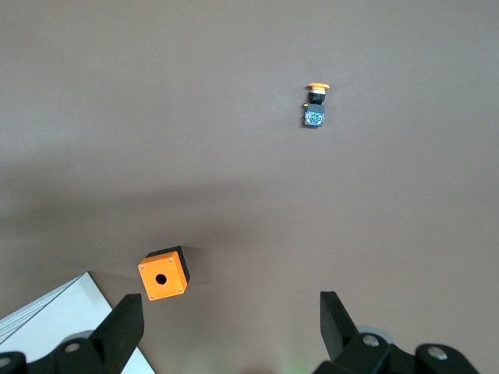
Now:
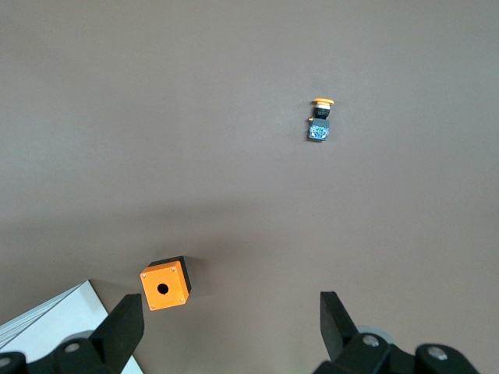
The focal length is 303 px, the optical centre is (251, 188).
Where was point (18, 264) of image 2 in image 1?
[17, 257]
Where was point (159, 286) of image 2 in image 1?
[157, 276]
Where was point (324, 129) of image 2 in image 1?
[320, 115]
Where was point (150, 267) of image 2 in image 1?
[148, 258]
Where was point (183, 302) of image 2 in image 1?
[182, 292]
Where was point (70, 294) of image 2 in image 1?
[70, 287]
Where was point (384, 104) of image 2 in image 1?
[381, 87]
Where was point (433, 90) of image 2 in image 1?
[431, 72]
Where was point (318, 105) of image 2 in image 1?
[313, 90]
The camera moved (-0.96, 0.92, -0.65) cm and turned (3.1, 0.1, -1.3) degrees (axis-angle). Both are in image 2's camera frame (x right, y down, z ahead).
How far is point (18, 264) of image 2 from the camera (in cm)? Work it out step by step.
In image 1: (17, 257)
Lens distortion: small
Corrected for the turn = (17, 257) rotated by (-3.1, -0.1, 1.3) degrees = (11, 269)
Disparity in x = 11 - 18 = -7 px, too small to triangulate
Estimated depth ≈ 63.8 cm
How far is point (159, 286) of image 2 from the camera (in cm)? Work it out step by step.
In image 1: (157, 276)
Lens distortion: small
Corrected for the turn = (157, 276) rotated by (-3.1, -0.1, 1.3) degrees = (153, 292)
Disparity in x = 153 - 159 = -6 px, too small to triangulate
Estimated depth ≈ 58.1 cm
